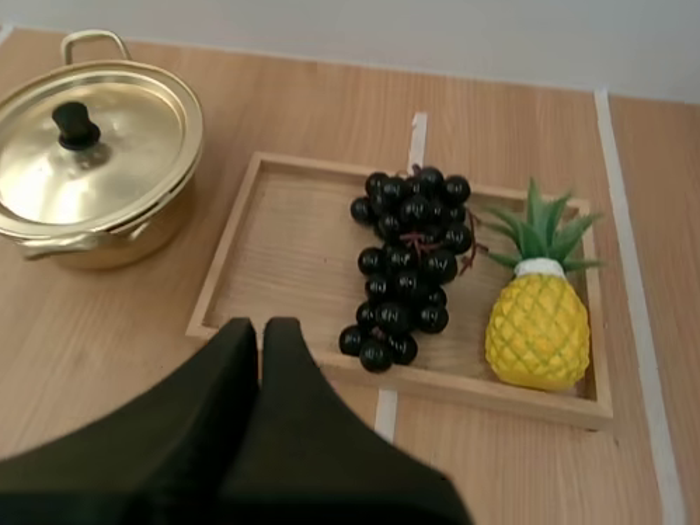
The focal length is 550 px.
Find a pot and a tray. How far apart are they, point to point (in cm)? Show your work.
Pot: pixel (83, 167), depth ≈ 36.7 cm
Tray: pixel (279, 258), depth ≈ 40.0 cm
Gap in the image plane ≈ 14.6 cm
Depth gap = 40.0 − 36.7 = 3.3 cm
Straight-line distance = √(gap in the image plane² + depth gap²) = √(14.6² + 3.3²) = 15.0 cm
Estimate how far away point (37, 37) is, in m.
0.58
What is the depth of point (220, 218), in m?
0.43
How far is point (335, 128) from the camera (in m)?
0.49
